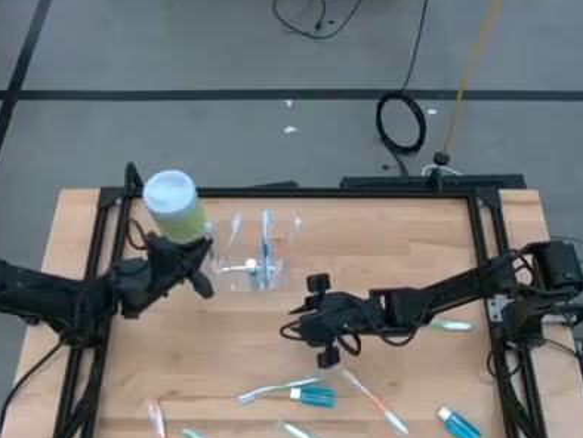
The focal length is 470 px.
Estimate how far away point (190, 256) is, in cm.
90.4
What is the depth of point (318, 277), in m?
0.880
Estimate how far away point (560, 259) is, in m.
0.676
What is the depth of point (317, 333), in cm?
83.1
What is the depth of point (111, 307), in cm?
82.9
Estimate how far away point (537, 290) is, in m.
0.668
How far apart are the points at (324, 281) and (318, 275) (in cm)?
2.4
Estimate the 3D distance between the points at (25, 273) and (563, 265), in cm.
82.3
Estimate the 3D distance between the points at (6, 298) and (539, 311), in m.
0.911
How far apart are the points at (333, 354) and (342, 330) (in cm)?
7.5
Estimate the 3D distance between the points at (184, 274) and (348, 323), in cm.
34.2
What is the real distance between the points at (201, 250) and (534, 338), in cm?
66.7
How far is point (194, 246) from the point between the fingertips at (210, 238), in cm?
4.0
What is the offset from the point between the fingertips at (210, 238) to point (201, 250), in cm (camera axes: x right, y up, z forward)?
-1.2, -2.5, -3.0
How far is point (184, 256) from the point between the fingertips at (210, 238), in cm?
6.5
